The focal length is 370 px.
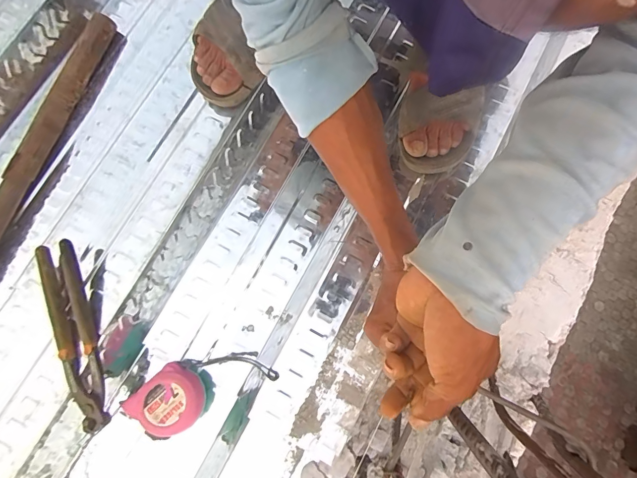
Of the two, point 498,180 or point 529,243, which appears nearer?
point 529,243

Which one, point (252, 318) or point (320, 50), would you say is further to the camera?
point (252, 318)

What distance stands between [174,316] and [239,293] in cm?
9.1

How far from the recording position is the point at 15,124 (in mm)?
591

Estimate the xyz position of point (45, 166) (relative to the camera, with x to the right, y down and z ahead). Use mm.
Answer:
(-391, -104, 568)

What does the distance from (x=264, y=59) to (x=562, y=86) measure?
23.4cm

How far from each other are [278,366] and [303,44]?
0.354 meters

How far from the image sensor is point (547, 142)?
0.795 ft

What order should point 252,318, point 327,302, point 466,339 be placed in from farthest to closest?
point 252,318 > point 327,302 > point 466,339

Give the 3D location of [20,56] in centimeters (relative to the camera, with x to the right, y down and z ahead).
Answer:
(-42.9, -26.4, 57.3)

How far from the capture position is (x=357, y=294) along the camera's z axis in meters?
0.468

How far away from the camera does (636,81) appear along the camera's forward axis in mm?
226

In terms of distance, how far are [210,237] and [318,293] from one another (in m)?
0.181

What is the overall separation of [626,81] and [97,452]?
678 mm

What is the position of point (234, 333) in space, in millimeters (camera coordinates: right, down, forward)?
(-113, 130, 519)

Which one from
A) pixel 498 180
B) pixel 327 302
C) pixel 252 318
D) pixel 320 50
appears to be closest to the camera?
pixel 498 180

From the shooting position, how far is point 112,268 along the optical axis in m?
0.493

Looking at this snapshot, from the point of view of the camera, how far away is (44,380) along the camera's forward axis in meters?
0.483

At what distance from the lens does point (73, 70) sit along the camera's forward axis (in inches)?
22.61

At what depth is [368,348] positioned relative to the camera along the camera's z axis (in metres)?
0.450

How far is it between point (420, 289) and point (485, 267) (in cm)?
4.5

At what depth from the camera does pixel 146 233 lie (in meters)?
0.496

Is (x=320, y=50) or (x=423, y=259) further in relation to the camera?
(x=320, y=50)
